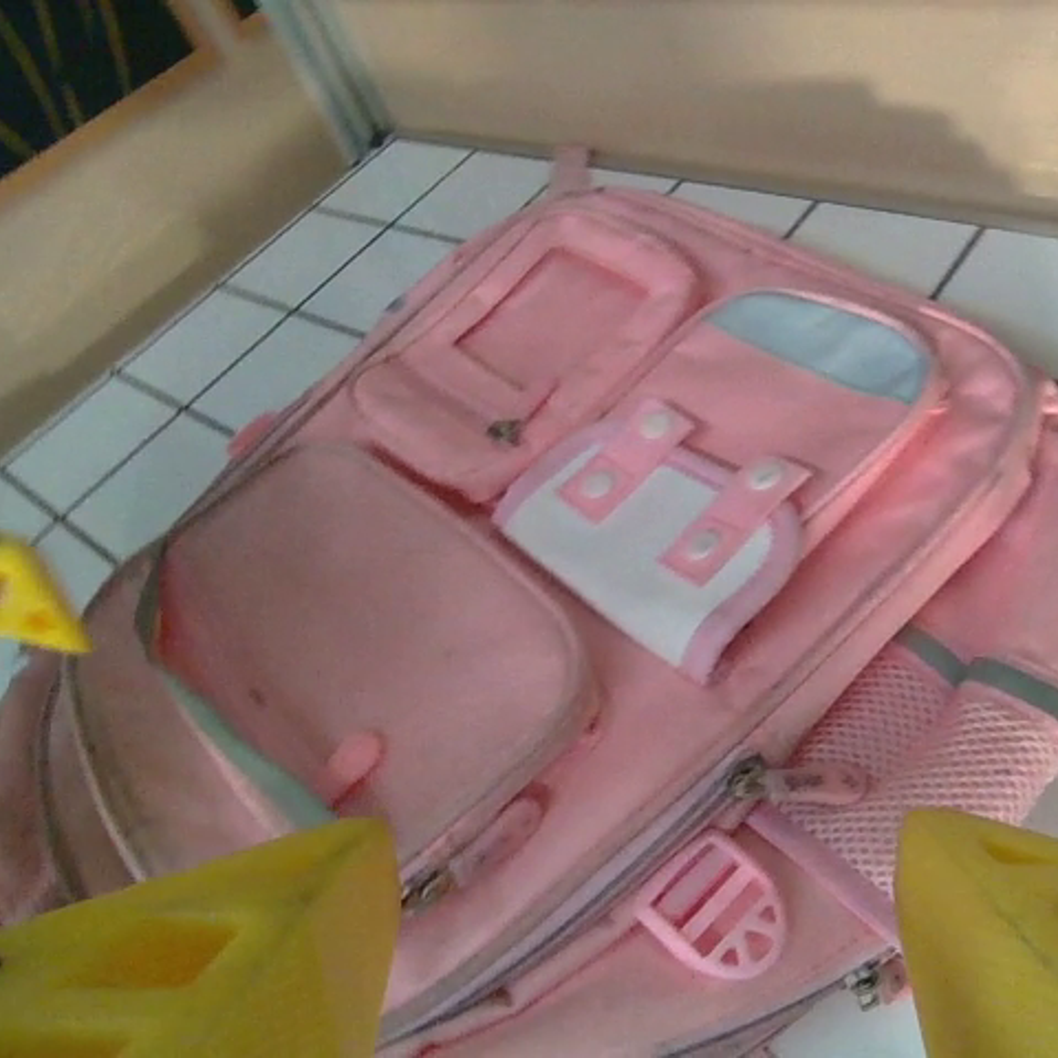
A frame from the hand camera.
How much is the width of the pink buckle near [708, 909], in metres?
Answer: 0.035
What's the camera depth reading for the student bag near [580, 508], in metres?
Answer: 0.326
